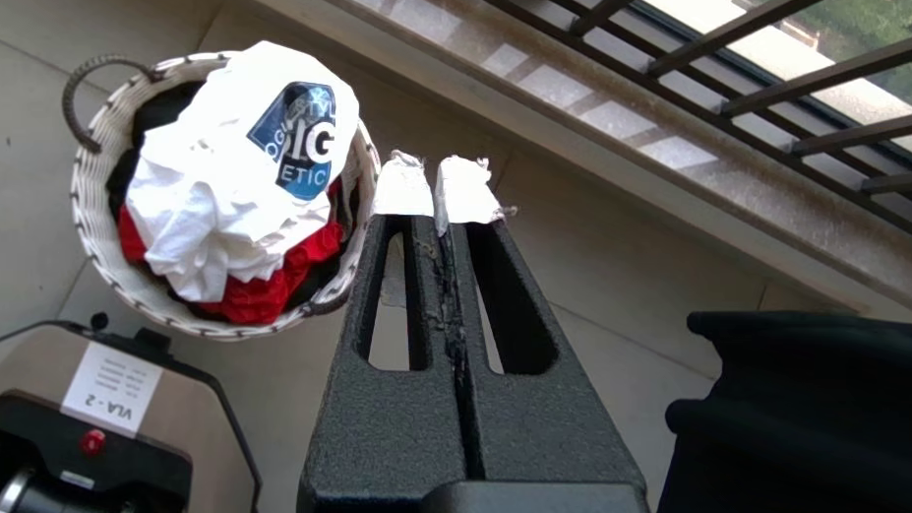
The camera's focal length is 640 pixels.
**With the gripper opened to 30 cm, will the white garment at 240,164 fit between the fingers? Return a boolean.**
true

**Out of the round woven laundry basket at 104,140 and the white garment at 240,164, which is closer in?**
the white garment

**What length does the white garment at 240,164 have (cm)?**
31.0 cm

